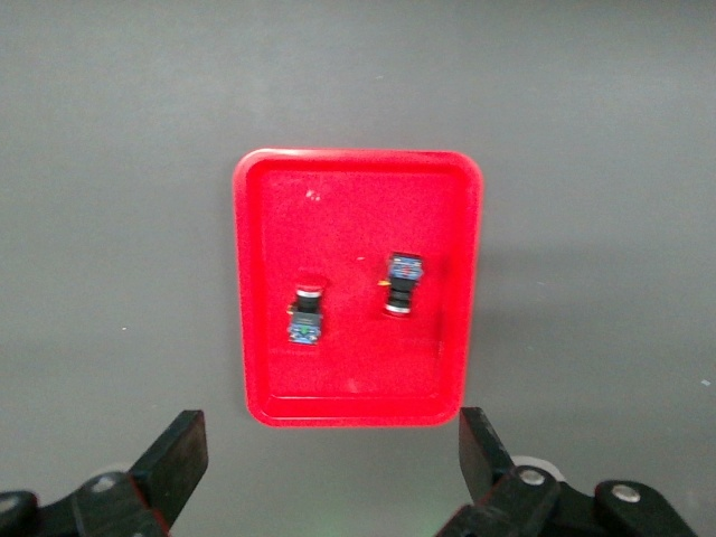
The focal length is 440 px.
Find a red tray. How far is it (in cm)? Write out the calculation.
Position in the image: (358, 212)
Opposite edges: (358, 150), (358, 426)
Size in pixels = 426 − 150 = 276 px
True size ≈ 33.5 cm
Depth = focal length × true size / size in pixels = 440 × 33.5 / 276 = 53.4 cm
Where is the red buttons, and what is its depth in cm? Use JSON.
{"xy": [303, 318], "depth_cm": 50.8}
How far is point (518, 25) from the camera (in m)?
0.45
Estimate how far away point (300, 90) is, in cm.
46.0
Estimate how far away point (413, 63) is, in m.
0.46
